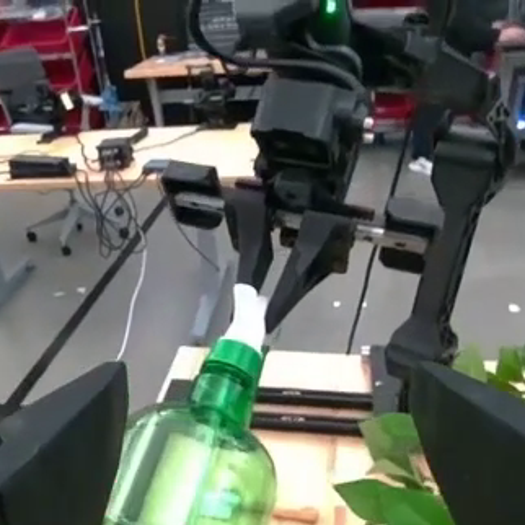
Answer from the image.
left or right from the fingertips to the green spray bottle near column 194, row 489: left
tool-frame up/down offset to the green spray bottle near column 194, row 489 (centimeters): down 10
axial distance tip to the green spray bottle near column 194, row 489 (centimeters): 8
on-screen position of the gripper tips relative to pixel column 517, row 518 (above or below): above
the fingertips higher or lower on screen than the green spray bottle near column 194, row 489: higher
